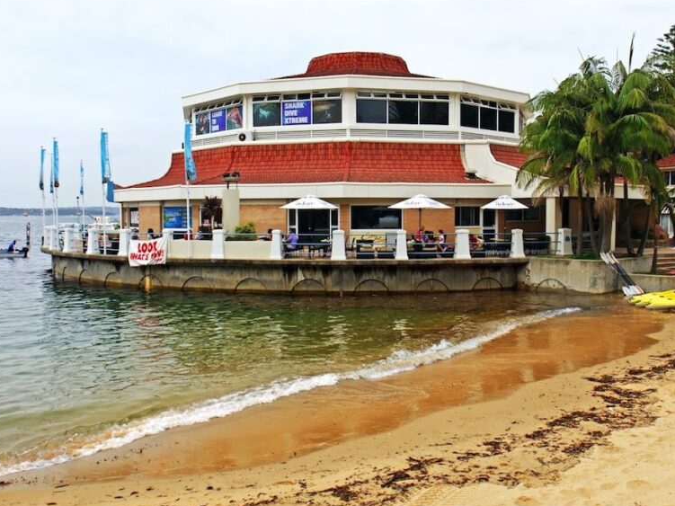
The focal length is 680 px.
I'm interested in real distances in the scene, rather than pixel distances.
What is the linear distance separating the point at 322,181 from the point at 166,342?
1532 centimetres

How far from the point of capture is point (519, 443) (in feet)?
29.1

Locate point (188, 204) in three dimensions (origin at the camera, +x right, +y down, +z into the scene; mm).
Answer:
(-6220, -2027, 28469)

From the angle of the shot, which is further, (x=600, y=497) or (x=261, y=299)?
(x=261, y=299)

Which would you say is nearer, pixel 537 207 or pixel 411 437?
pixel 411 437

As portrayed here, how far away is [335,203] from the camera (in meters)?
31.6

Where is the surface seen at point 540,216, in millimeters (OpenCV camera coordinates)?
(10032, -1822, 33090)

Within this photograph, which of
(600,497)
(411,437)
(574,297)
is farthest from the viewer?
(574,297)

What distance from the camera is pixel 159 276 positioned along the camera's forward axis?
93.9 feet

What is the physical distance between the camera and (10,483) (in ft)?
28.9

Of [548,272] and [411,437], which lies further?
[548,272]

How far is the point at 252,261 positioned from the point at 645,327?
14902 millimetres

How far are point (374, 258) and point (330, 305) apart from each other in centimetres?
318

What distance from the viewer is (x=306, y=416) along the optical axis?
36.6 ft

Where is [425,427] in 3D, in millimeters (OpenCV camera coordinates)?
(1322, 2616, 10101)

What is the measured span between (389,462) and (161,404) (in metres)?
5.40

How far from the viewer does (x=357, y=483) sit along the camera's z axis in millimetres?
7867

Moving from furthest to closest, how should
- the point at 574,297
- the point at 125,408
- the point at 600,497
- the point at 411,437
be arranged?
the point at 574,297 > the point at 125,408 > the point at 411,437 > the point at 600,497

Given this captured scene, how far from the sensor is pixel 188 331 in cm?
2000

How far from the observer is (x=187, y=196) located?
98.8 feet

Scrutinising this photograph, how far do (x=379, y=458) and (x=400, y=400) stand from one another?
3.10 metres

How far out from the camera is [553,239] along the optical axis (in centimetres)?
2945

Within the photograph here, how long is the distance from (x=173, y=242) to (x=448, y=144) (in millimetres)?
14944
